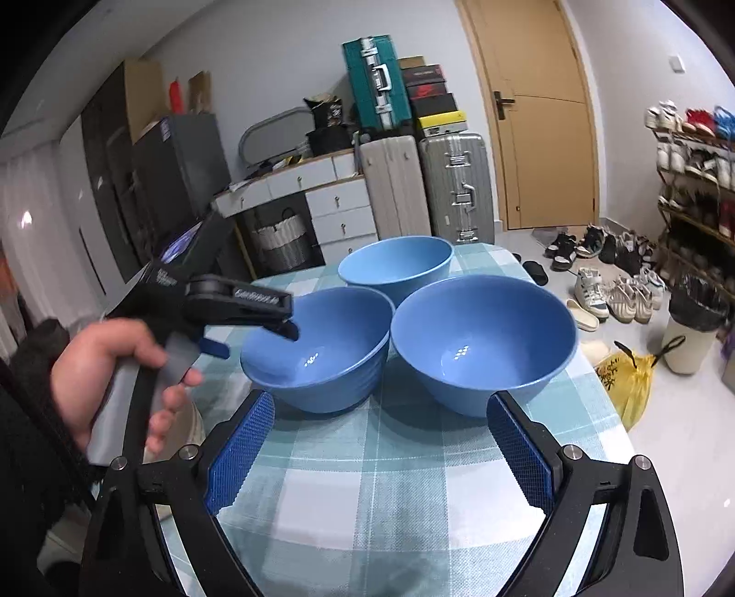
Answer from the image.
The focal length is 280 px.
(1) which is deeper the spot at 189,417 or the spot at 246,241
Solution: the spot at 246,241
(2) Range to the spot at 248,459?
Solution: 0.3 feet
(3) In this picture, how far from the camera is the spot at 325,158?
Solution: 4.3 feet
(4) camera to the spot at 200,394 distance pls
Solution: 1.2 feet
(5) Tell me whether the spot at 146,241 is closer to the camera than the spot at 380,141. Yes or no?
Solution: no
